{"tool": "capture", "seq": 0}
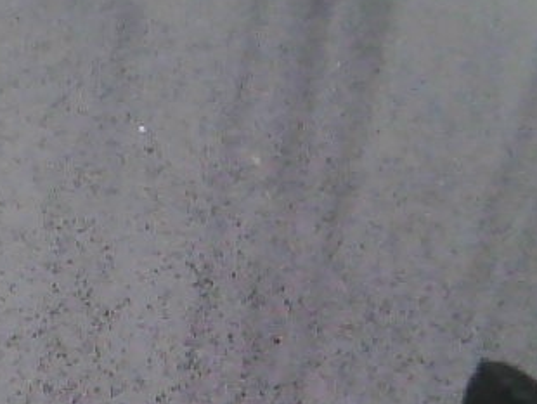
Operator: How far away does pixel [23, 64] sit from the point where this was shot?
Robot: 54.8 centimeters
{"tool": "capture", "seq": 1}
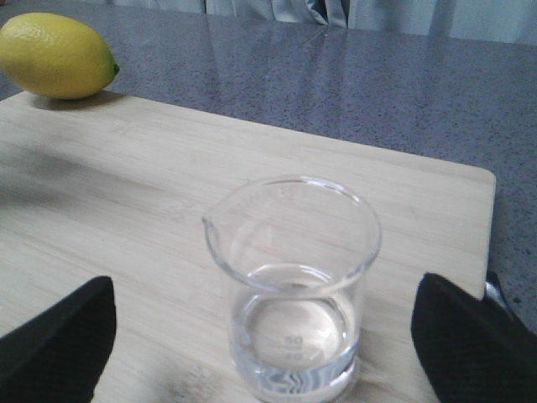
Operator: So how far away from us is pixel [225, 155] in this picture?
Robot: 26.4 centimeters
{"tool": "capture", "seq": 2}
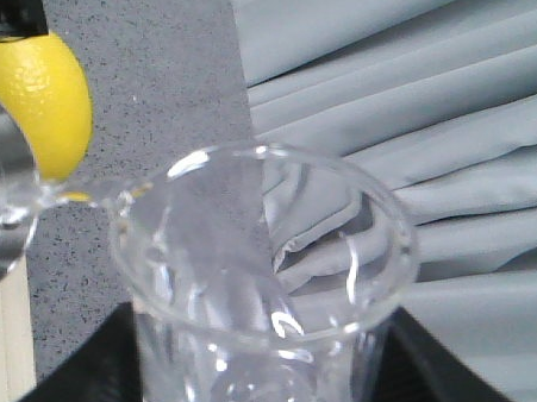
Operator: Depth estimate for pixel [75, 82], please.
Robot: 27.7 centimeters
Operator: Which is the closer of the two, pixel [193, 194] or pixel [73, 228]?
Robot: pixel [193, 194]
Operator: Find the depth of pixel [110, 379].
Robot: 8.8 centimeters
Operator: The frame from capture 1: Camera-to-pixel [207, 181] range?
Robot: 24.2 centimeters
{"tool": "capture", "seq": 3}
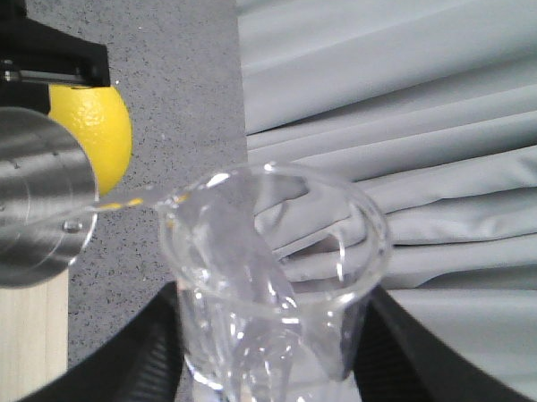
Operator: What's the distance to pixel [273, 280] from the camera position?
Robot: 13.6 centimeters
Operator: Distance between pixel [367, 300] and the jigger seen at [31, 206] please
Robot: 10.0 centimeters
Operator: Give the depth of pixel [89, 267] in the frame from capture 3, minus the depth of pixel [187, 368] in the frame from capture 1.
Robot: 20.4 centimeters
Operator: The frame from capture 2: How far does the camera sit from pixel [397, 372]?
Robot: 9.7 centimeters
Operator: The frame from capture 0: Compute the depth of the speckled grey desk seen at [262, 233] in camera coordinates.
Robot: 43.7 centimeters
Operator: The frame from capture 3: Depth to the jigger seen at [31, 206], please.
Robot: 13.1 centimeters
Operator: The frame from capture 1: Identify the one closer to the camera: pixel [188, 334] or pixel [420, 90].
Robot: pixel [188, 334]
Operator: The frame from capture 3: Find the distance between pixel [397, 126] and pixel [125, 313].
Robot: 37.5 centimeters
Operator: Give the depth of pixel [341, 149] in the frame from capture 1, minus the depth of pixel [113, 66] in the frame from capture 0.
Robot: -29.4 centimeters
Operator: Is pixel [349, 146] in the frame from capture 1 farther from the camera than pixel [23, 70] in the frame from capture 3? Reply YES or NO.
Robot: YES
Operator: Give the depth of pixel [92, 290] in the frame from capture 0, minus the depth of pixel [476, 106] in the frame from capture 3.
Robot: -11.3 centimeters
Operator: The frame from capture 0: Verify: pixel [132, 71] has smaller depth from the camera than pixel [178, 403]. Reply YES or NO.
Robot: NO
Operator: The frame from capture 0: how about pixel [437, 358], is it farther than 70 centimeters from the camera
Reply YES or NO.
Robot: NO
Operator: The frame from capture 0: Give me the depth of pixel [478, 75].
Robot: 60.1 centimeters
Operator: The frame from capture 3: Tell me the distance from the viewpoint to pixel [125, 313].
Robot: 37.6 centimeters
